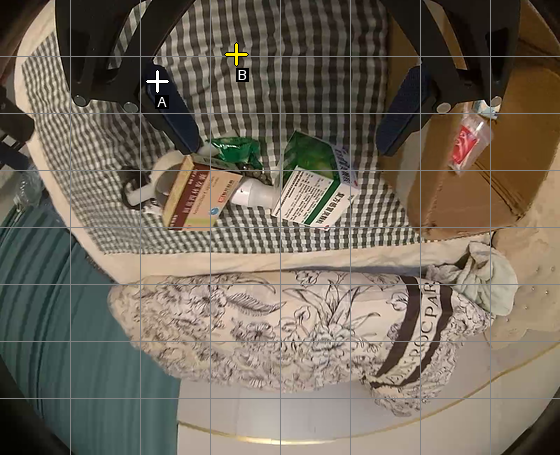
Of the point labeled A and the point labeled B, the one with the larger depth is the point labeled B.
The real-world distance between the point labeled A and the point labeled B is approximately 7.3 in.
